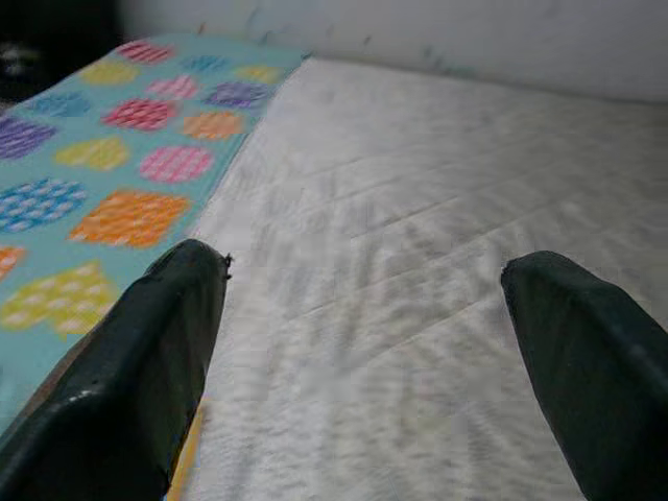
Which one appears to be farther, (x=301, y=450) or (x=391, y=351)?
(x=391, y=351)

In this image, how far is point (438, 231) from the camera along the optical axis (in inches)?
26.73

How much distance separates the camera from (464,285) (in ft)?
1.940

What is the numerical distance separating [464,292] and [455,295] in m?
0.016

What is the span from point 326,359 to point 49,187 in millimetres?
541

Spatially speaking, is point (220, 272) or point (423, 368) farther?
point (423, 368)

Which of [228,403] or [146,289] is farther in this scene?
[228,403]

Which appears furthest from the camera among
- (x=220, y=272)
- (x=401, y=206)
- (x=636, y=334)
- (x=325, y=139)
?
(x=325, y=139)

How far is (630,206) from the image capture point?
2.642ft

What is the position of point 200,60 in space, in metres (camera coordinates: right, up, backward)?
(-0.355, 0.505, -1.146)

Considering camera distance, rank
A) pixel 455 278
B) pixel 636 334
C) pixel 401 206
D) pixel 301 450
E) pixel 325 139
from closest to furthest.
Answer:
pixel 636 334 → pixel 301 450 → pixel 455 278 → pixel 401 206 → pixel 325 139

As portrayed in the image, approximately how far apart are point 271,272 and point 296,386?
0.571ft

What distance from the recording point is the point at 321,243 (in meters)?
0.630

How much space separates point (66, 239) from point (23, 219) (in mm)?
86

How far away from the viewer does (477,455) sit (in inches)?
16.15

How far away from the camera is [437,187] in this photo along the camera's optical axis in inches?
30.83

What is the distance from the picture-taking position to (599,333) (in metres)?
0.068

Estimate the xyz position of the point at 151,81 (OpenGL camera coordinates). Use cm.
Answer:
(-43.0, 39.4, -101.2)

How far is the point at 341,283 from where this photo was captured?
1.873ft

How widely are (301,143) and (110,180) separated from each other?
356 mm

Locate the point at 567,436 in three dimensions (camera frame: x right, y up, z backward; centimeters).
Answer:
(4.3, -3.5, -7.9)

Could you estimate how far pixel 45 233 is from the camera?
1.978 ft

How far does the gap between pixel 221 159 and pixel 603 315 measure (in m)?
0.786
